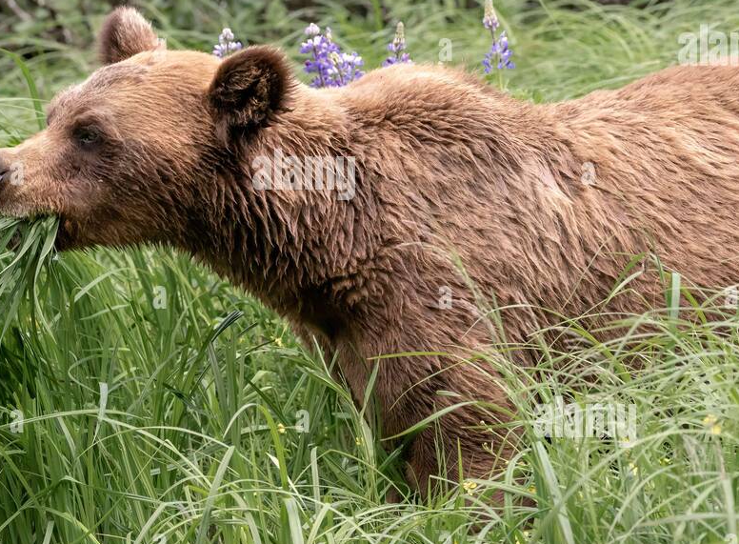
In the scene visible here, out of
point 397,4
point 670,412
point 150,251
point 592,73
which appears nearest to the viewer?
point 670,412

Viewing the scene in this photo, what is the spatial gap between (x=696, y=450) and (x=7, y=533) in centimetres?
224

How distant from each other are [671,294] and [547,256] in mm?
529

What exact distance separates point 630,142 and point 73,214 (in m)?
1.84

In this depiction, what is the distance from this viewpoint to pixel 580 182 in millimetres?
8639

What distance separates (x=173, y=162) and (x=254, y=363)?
1.24 meters

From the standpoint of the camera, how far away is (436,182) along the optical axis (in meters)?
8.35

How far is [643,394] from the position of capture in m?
7.09

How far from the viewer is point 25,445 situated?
25.7 feet

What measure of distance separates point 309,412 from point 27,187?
125 cm

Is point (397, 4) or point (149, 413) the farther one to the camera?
point (397, 4)

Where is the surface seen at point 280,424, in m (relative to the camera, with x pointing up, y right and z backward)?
(-0.46, -0.27, -8.53)

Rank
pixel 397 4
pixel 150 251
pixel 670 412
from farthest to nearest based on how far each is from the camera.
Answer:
1. pixel 397 4
2. pixel 150 251
3. pixel 670 412

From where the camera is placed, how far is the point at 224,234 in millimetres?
8382

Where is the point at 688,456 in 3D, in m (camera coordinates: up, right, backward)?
(-0.43, 0.74, -6.65)

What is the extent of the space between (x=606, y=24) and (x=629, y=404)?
261 inches

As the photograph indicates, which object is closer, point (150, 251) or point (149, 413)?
point (149, 413)

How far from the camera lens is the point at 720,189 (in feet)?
28.5

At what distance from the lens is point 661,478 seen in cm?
661

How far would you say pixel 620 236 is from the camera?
8.57m

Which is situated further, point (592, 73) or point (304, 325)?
point (592, 73)

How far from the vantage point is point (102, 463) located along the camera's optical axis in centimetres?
803

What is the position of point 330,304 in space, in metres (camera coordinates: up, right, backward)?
(-0.09, -0.11, -8.30)
